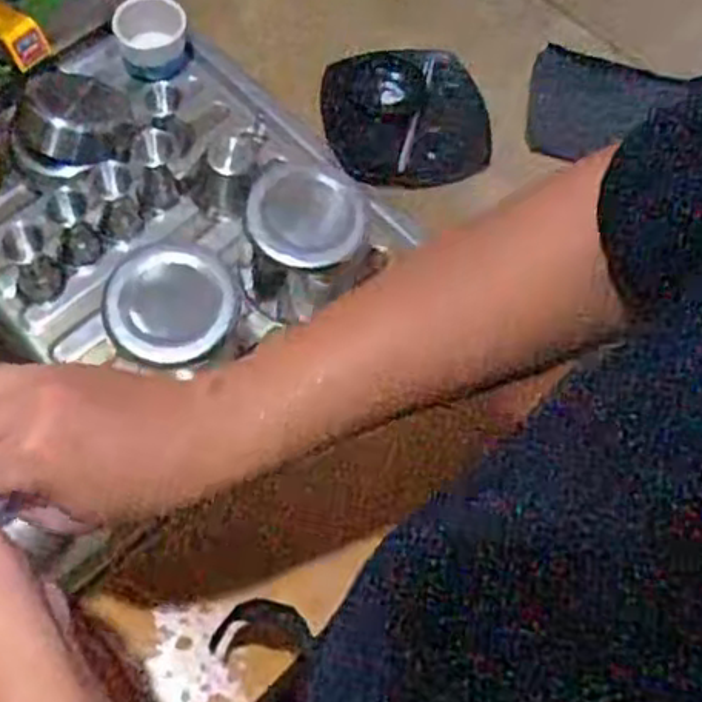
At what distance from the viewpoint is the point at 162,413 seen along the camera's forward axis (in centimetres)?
42.5

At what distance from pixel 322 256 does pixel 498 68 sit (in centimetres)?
42.5

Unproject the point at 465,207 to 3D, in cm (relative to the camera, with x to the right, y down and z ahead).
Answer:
(9.8, -12.8, 77.7)

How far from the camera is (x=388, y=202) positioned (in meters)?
0.774

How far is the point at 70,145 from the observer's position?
0.769m

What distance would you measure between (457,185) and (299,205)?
0.606 ft

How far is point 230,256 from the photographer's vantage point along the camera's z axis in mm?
748

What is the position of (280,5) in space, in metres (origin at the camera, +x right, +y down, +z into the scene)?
(-0.074, -0.370, 0.901)

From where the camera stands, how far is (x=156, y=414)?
1.394 ft

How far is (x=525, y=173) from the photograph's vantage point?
786 mm

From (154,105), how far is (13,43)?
14.2cm

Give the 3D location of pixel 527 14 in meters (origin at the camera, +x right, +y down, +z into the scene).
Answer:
(0.187, -0.357, 0.915)

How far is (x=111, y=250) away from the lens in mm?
740

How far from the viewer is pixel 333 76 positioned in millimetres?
804

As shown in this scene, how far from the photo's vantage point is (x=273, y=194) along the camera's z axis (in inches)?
25.82

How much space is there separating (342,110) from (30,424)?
491 mm
